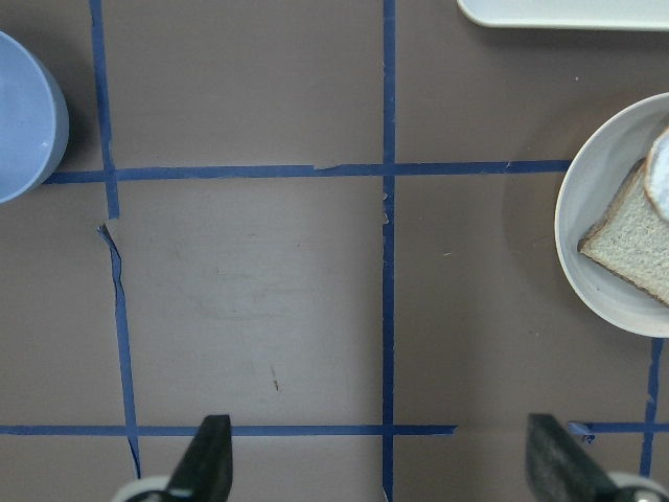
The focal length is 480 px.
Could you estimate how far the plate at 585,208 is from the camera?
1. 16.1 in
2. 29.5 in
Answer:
1. 16.1 in
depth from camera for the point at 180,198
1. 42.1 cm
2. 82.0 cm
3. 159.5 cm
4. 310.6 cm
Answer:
1. 42.1 cm
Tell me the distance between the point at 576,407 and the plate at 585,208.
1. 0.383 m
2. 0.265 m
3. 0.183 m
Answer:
3. 0.183 m
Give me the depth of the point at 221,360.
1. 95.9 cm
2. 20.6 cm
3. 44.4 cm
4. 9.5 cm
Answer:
3. 44.4 cm
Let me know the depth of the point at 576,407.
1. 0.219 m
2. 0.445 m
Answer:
2. 0.445 m
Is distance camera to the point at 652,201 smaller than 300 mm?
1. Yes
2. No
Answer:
2. No
